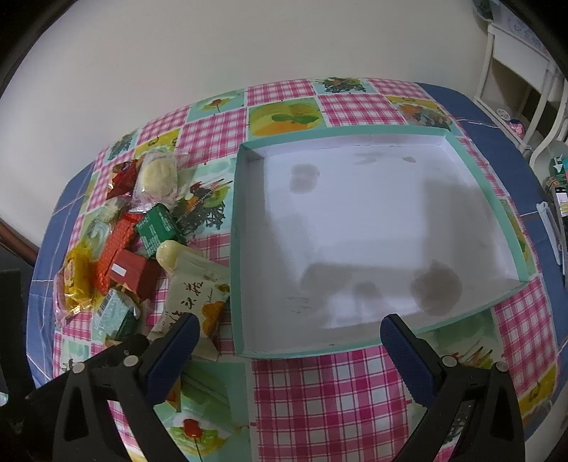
Q: I want to know how far the shallow teal box at pixel (236, 249) is from the camera. Answer in mm. Roughly is fine.
A: 190 mm
Q: Which is further off, the pink checked cloth at pixel (320, 391) or the surface at (437, 230)?
A: the surface at (437, 230)
Q: ok so the surface at (346, 96) and the surface at (302, 353), which one is further away from the camera in this shot
A: the surface at (346, 96)
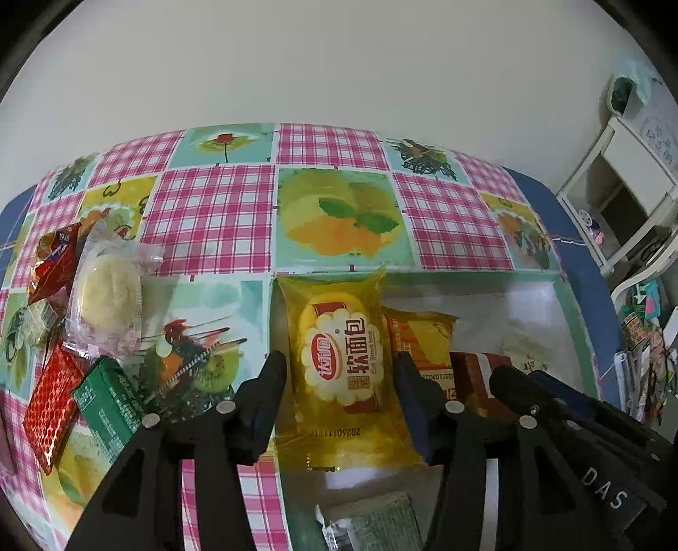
Q: I want to know how far the yellow bread packet at pixel (337, 322) is from the camera. Answer in mm. Roughly is fine.
A: 114 mm
Q: Which is further off, the surface at (266, 299) or the surface at (290, 206)?
A: the surface at (290, 206)
Q: ok so the surface at (307, 125) and the surface at (476, 316), which one is further away from the camera in this shot
A: the surface at (307, 125)
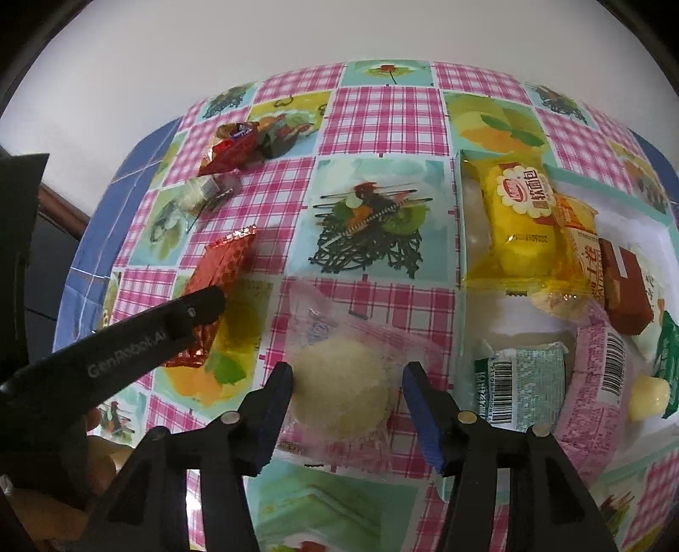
Q: I want to know how far the surface at (172, 287) is from the camera. Answer in mm. Roughly is fine.
A: 216 mm
Q: Which is further off, the surface at (554, 323) or the surface at (279, 169)?
A: the surface at (279, 169)
Q: ok so the surface at (430, 138) and the surface at (421, 495), which one is further away from the camera in this shot
A: the surface at (430, 138)
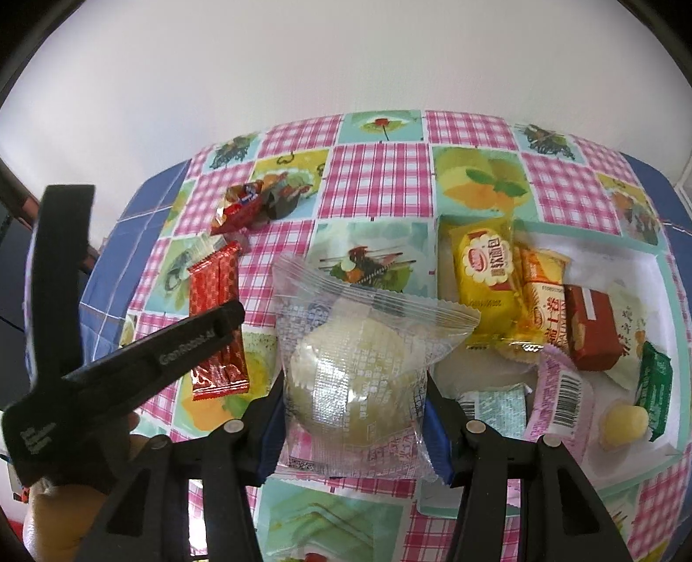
Q: I want to know how far the checked tablecloth at pixel (372, 179) is from the camera. Answer in mm. Roughly is fine.
A: 291 mm
Q: Which is further off, the yellow packet at pixel (484, 268) or the surface at (218, 430)?
A: the yellow packet at pixel (484, 268)
Q: ok so the surface at (542, 233) and the surface at (168, 225), which one is further away from the camera in this shot
A: the surface at (168, 225)
